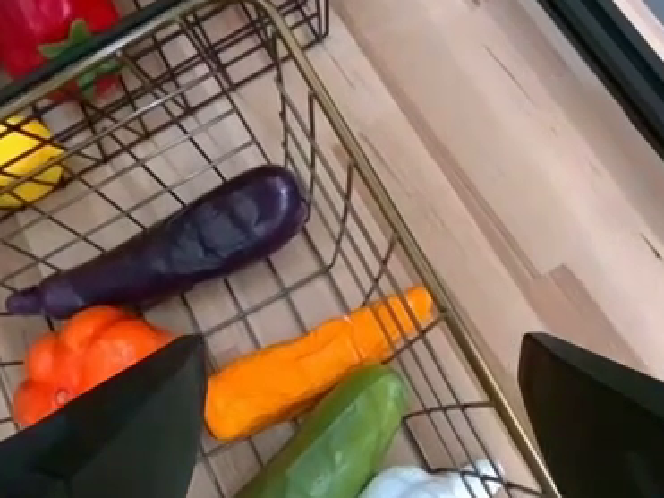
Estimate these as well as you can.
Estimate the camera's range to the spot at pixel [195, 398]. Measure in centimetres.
Roughly 9.6 centimeters from the viewpoint.
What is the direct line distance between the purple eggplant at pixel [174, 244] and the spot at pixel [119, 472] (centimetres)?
They're about 22.5 centimeters apart.
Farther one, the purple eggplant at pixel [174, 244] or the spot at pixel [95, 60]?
The purple eggplant at pixel [174, 244] is further.
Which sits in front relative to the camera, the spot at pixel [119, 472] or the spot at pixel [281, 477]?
I'd say the spot at pixel [119, 472].
